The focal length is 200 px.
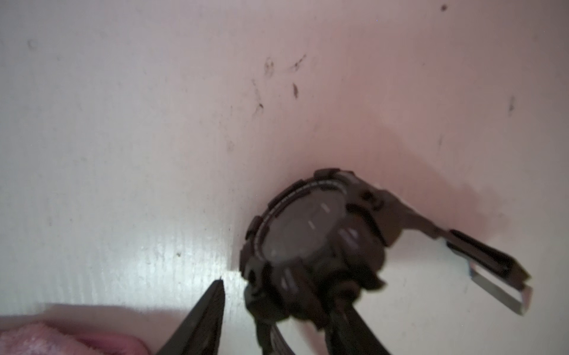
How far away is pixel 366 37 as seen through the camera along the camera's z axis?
3.29 inches

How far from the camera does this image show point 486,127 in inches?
3.53

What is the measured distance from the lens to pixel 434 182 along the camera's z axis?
9.5 cm

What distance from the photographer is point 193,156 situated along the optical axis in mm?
95

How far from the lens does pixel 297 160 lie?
9.5 cm

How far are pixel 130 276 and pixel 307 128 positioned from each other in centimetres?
11.9

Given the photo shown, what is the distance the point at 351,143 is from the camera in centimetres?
9.2

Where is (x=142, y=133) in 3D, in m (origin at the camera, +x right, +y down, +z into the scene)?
(-0.061, -0.019, 0.092)

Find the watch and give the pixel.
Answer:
[310, 233]

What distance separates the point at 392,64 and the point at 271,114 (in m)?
0.056

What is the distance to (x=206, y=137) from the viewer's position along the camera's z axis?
3.66 inches

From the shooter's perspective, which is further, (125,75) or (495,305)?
(495,305)

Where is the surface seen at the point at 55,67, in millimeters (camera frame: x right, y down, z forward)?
(-96, -45, 86)

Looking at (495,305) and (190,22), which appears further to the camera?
(495,305)

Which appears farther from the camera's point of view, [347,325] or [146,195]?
[146,195]

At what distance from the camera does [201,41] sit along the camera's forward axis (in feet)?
0.278

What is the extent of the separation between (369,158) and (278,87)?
0.170ft
